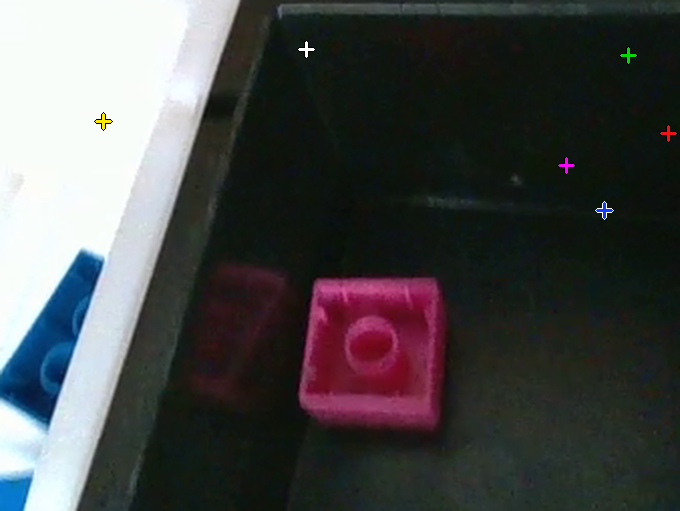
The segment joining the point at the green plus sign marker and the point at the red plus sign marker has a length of 1.0 inches.
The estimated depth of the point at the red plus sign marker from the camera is 7.0 inches.
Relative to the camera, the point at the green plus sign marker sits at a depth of 6.3 inches.
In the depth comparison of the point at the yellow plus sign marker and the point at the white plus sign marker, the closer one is the point at the white plus sign marker.
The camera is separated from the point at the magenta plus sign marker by 7.9 inches.
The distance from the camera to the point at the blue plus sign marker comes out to 8.4 inches.
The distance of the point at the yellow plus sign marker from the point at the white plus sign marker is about 3.1 inches.
